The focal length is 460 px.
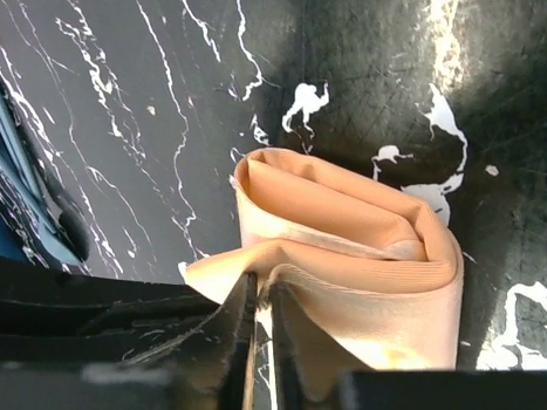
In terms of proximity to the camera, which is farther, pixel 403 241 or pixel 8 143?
pixel 8 143

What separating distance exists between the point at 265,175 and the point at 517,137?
2.81 inches

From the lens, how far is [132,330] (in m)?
0.16

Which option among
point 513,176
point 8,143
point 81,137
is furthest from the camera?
point 8,143

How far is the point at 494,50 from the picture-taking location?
0.336 ft

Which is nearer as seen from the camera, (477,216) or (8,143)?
(477,216)

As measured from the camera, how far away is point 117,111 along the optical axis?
0.21 metres

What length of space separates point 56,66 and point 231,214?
0.389 ft

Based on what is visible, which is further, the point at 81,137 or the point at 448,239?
the point at 81,137

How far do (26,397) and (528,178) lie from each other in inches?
4.50

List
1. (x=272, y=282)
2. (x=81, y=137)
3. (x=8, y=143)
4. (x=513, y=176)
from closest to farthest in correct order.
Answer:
1. (x=513, y=176)
2. (x=272, y=282)
3. (x=81, y=137)
4. (x=8, y=143)

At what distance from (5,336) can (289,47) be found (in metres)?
0.12

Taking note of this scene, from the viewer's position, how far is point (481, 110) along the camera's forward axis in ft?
0.36

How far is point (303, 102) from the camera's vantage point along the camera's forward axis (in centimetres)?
14.3

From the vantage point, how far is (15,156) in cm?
32.1

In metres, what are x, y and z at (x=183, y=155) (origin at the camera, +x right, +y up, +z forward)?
(-0.039, 0.021, 0.198)

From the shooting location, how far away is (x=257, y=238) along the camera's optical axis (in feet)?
0.47

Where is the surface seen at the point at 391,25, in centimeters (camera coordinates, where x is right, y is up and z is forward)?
(2.9, 4.4, 11.4)

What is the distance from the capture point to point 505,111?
107 mm

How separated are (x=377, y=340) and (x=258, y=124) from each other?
81 millimetres

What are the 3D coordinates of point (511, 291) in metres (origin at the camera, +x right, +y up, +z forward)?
(0.068, -0.025, 0.130)

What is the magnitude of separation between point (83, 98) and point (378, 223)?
167 millimetres

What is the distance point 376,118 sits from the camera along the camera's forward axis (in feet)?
0.42
